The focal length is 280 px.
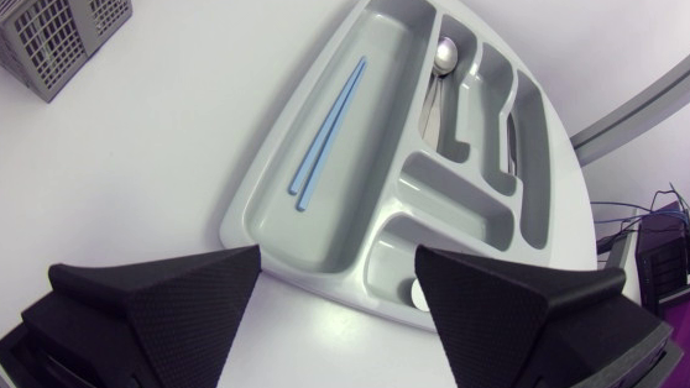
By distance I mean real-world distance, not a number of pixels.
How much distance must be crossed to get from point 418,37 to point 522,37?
0.426 meters

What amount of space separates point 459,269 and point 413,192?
0.158m

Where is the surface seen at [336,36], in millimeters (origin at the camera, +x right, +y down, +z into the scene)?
(-6, -132, 210)

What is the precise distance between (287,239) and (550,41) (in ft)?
2.343

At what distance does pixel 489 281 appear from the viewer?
61mm

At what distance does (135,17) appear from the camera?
203 mm

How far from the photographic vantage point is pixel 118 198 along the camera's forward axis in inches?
6.25

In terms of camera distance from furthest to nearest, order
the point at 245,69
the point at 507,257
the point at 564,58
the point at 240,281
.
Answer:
the point at 564,58, the point at 245,69, the point at 507,257, the point at 240,281

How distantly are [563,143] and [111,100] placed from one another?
67.2 centimetres

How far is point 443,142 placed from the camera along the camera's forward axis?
0.882 ft

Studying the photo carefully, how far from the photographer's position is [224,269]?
0.077 metres

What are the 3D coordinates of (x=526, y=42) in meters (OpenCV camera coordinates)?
(0.441, -0.358, 0.501)

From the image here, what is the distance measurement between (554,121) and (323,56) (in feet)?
1.622

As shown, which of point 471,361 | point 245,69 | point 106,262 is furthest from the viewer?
point 245,69

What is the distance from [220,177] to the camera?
19.3cm

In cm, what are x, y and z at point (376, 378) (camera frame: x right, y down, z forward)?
(2.5, 14.3, 18.2)

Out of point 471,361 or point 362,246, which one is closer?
point 471,361

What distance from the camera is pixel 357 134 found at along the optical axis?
0.806ft

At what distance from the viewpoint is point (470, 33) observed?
0.297m

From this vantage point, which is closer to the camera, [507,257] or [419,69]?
[507,257]

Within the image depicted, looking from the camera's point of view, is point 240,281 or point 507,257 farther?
point 507,257

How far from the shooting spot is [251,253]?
0.097 metres

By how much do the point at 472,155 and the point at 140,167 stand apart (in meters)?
0.271
